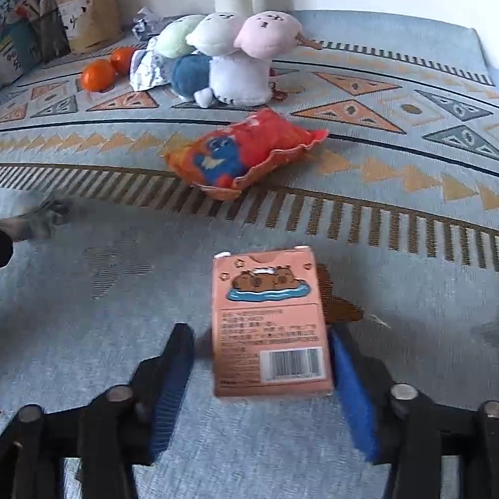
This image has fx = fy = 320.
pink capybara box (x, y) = column 272, row 328
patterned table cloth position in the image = column 358, row 479
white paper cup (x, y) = no white paper cup in view
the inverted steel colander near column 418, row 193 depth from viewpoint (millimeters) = no inverted steel colander in this image
